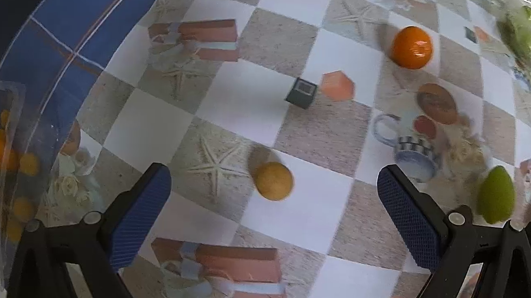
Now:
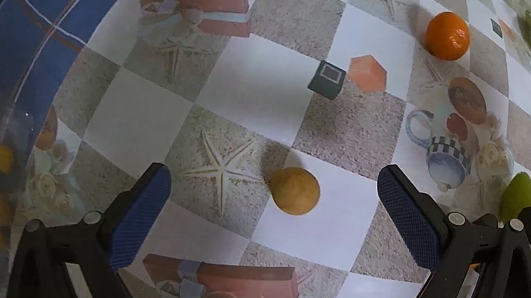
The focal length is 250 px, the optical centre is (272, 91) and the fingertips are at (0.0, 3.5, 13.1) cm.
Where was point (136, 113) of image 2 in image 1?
[148, 124]
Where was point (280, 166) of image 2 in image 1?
[263, 163]
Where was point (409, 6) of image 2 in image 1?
[378, 24]
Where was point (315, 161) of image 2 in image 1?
[292, 159]
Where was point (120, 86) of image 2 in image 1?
[134, 103]
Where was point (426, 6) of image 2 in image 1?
[395, 23]
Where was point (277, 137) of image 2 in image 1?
[261, 140]
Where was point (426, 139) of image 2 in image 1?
[393, 139]
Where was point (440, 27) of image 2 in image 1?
[402, 41]
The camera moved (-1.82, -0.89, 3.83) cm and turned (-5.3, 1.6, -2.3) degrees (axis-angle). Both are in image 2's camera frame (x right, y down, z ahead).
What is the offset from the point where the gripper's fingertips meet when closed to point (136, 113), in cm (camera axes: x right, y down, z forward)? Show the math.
Match in image 1: (148, 124)
Lens distortion: noticeable, but triangulation still works here
Without the rotation = (148, 124) rotated by (5.3, -1.6, 2.3) degrees = (139, 96)
Disparity in y = 96 − 113 = -17 px
Pixels from centre = 96 − 91 = 5 px
Depth = (focal length × move down − pixels from centre × move ahead) / disparity = (250 × (-0.89) − 5 × 3.83) / (-17) = (-222.5 − 19.15) / (-17) = -241.65 / (-17) = 14.2 cm
Right of the camera ≈ -8.6 cm
Down from the camera ≈ 1.4 cm
Offset = (right, down, depth) − fingertips = (-8.6, 1.4, 14.2) − (0.0, 3.5, 13.1) = (-8.6, -2.1, 1.1) cm
Would the fingertips close on that exact spot? no
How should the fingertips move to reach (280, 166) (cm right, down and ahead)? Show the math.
Match in image 1: (263, 163)
Lens distortion: small
Without the rotation = (263, 163) rotated by (5.3, -1.6, 2.3) degrees = (254, 138)
Disparity in y = 138 − 166 = -28 px
Pixels from centre = 138 − 91 = 47 px
Depth = (focal length × move down − pixels from centre × move ahead) / disparity = (250 × (-0.89) − 47 × 3.83) / (-28) = (-222.5 − 180.01) / (-28) = -402.51 / (-28) = 14.4 cm
Right of the camera = (x − centre x) × depth / focal length = (280 − 272) × 14.4 / 250 = 0.5 cm
Down from the camera = (y − centre y) × depth / focal length = (166 − 91) × 14.4 / 250 = 4.3 cm
Offset = (right, down, depth) − fingertips = (0.5, 4.3, 14.4) − (0.0, 3.5, 13.1) = (0.5, 0.8, 1.3) cm
Would the fingertips close on that exact spot? maybe
